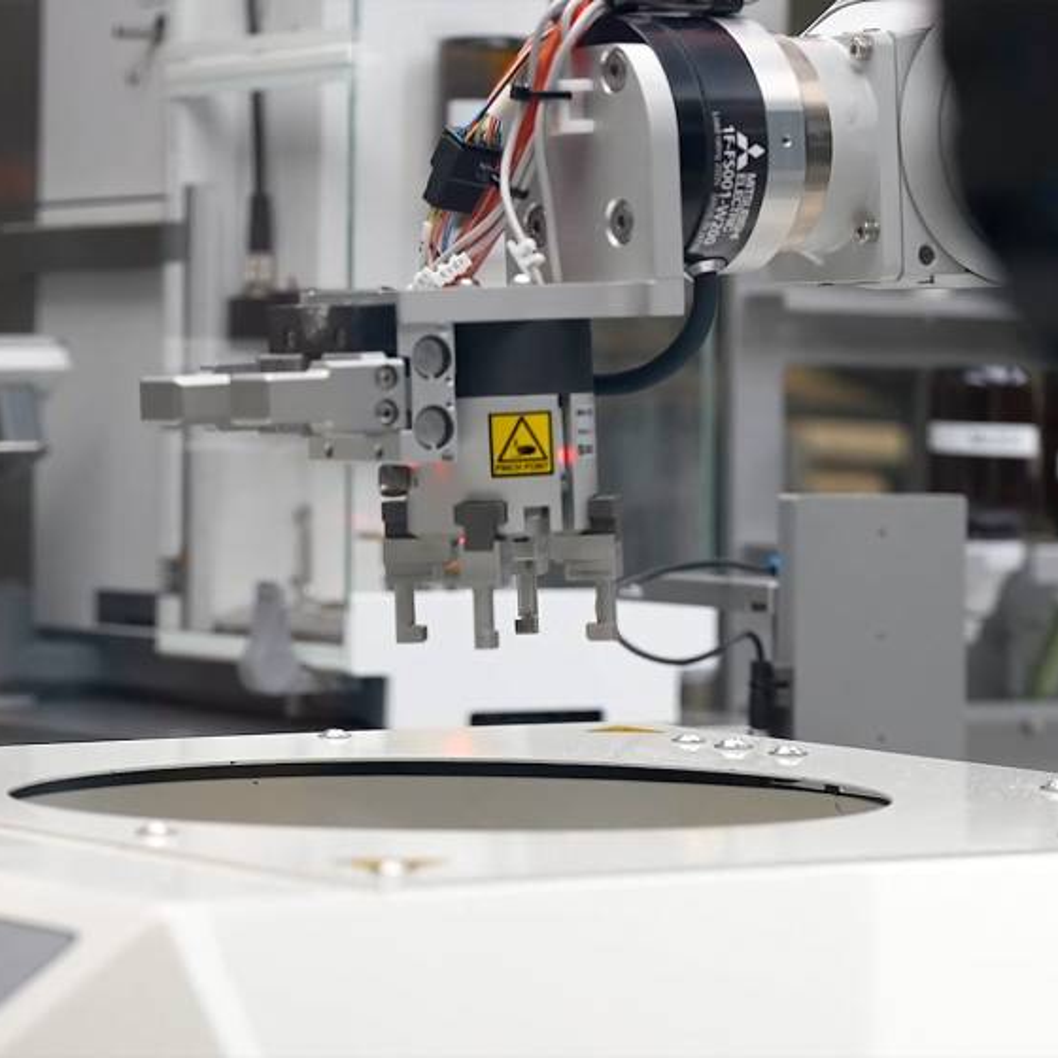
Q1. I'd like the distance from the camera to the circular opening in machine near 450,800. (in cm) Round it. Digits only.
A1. 119

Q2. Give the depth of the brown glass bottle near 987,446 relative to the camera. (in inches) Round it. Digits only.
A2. 84

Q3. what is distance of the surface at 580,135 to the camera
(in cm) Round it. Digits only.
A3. 108

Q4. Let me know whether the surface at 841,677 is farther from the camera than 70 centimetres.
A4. yes

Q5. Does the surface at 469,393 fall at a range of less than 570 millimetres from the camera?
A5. no

